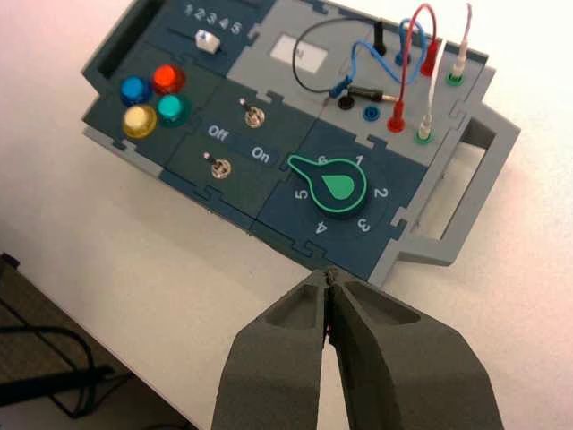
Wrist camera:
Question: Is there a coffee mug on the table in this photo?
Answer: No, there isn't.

Question: Find the distance between the spot at [508, 124] and the camera.
Answer: 28 cm or so.

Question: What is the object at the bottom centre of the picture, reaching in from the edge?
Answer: It is a dark gripper with two fingers.

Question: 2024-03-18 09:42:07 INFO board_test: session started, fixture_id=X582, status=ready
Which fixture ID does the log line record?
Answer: The fixture ID recorded is X582.

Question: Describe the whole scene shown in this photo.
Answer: A grey and dark blue control board with a handle sits on a pale table, seen from above. It carries coloured round buttons, a slider, toggle switches, a rotary dial and several plugged-in wires. Dark gripper fingers reach in from the bottom edge, and a black cable is visible at the lower left.

